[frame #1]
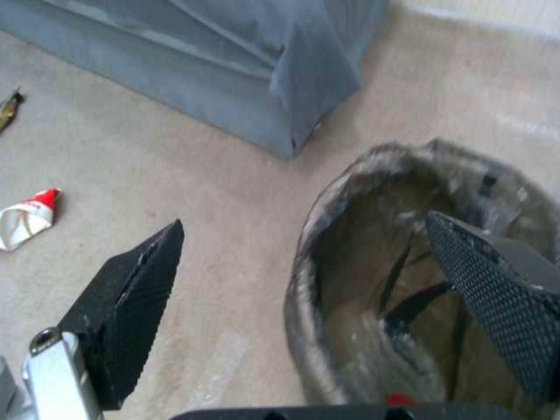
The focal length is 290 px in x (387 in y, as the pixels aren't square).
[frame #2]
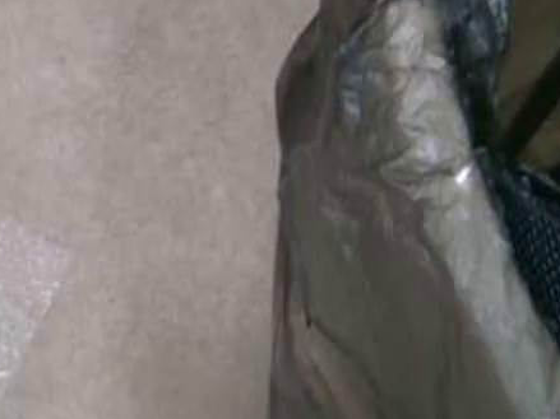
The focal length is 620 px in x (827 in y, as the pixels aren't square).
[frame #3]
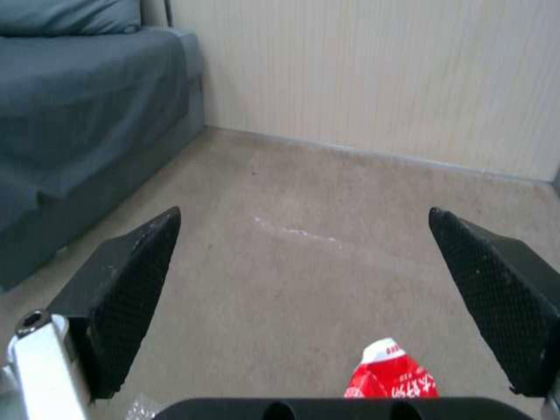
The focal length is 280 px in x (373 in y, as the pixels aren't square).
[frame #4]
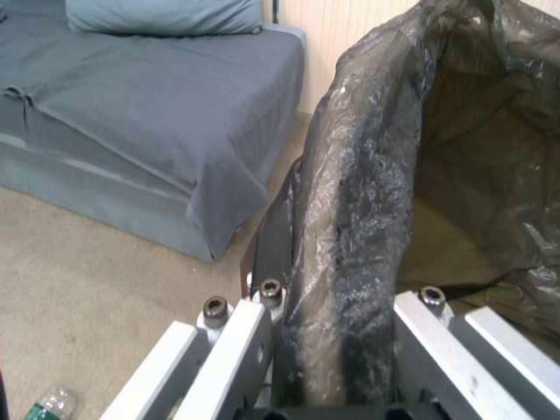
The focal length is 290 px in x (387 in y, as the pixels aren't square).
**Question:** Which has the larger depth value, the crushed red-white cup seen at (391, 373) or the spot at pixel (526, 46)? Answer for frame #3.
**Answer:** Looks like the spot at pixel (526, 46).

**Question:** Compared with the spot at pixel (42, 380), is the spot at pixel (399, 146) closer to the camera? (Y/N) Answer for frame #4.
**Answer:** Y

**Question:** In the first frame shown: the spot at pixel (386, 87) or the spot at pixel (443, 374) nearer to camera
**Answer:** The spot at pixel (443, 374) is in front.

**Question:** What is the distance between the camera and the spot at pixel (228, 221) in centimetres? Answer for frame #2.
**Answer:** The depth is 39 centimetres.

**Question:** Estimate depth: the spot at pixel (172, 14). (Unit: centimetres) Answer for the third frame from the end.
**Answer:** I'd estimate 42 centimetres.

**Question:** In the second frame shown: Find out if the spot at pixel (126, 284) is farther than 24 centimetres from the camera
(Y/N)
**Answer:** Y

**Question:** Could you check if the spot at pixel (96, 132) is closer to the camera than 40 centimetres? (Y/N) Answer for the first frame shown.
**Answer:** N

